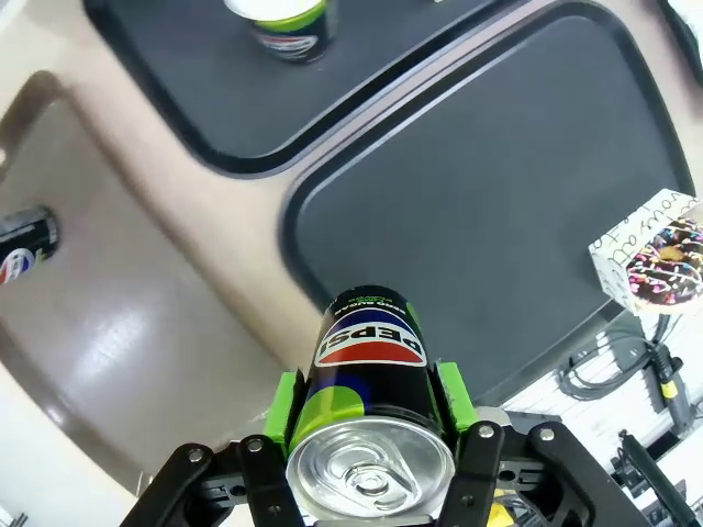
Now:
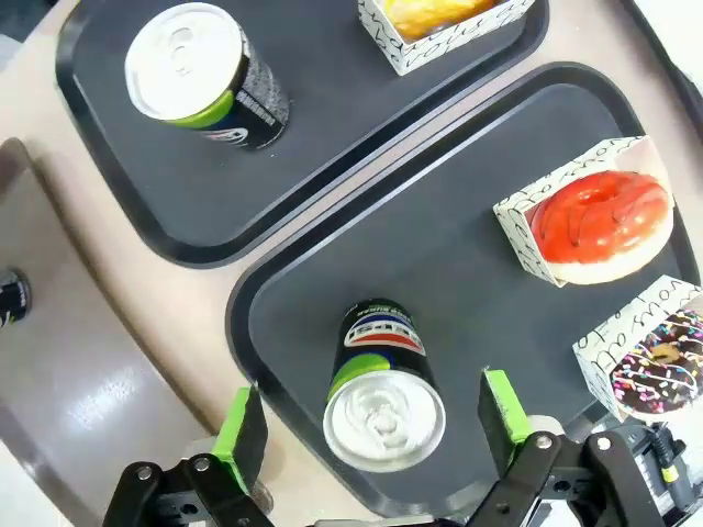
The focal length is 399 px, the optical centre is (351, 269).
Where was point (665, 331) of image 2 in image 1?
[669, 234]
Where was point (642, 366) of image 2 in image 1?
[652, 262]
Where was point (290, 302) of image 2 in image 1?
[339, 205]
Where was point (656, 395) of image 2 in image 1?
[667, 288]
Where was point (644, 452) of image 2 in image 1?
[644, 367]
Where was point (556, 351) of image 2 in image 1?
[574, 251]
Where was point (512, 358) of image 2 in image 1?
[537, 256]
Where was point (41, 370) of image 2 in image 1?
[71, 305]
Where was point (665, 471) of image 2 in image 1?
[664, 387]
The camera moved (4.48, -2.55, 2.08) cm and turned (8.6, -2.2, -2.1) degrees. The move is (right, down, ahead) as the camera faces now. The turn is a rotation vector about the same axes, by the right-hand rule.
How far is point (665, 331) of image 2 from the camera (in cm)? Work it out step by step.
Match in image 1: (669, 234)
Lens distortion: too large to triangulate
Estimated depth ≈ 21.5 cm
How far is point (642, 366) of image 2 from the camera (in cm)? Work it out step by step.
Match in image 1: (652, 262)
Lens distortion: too large to triangulate
Estimated depth ≈ 21.3 cm
